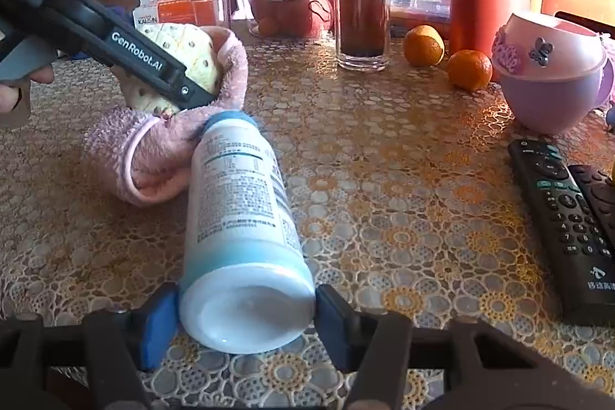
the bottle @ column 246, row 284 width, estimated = 4.1cm
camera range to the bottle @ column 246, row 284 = 12.6cm
